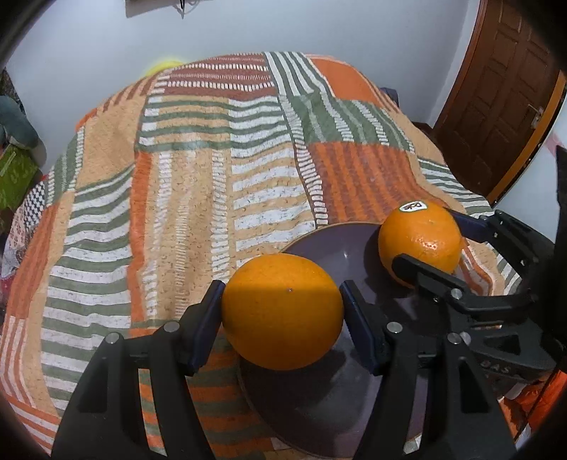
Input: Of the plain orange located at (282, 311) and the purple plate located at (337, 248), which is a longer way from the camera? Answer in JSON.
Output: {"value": "purple plate"}
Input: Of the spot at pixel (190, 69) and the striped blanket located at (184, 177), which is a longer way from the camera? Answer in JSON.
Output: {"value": "spot at pixel (190, 69)"}
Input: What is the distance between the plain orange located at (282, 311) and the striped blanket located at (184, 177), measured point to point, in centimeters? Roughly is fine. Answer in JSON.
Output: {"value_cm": 19}
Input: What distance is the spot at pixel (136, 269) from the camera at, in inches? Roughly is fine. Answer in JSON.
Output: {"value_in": 6}
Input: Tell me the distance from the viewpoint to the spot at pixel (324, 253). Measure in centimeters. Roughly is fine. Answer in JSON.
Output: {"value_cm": 17}
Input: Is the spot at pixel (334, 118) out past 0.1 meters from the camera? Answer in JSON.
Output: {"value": true}
